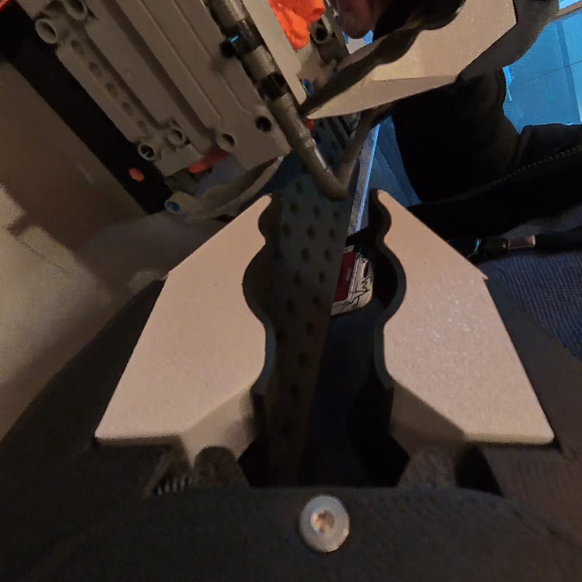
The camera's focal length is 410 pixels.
Please tell me whether the point at (393, 70) or the point at (539, 72) is farther from the camera.
(A) the point at (539, 72)
(B) the point at (393, 70)
(A) the point at (539, 72)
Estimate how far from the lens the point at (284, 267) is.
(A) 26 cm
(B) 52 cm
(A) 26 cm
Of the two, the point at (300, 211) and the point at (542, 48), which is closest to the camera?
(A) the point at (300, 211)
(B) the point at (542, 48)
(A) the point at (300, 211)
Give the 3D distance separating the point at (393, 70) and the point at (539, 72).
(A) 275 cm
(B) 393 cm
(C) 193 cm
(B) 393 cm
Can you measure the point at (542, 48) to the point at (284, 267)?
(A) 618 cm
(B) 272 cm
(C) 410 cm
(C) 410 cm
What's the as-the-crow-flies distance from the point at (581, 207) to the point at (340, 321)?
(A) 20 cm
(B) 29 cm
(A) 20 cm
Please report the distance between the lens and the point at (581, 207).
(A) 142 cm
(B) 48 cm
(C) 28 cm
(D) 83 cm
(C) 28 cm
Depth estimate for the point at (340, 321), please.
(A) 30 cm
(B) 15 cm
(A) 30 cm
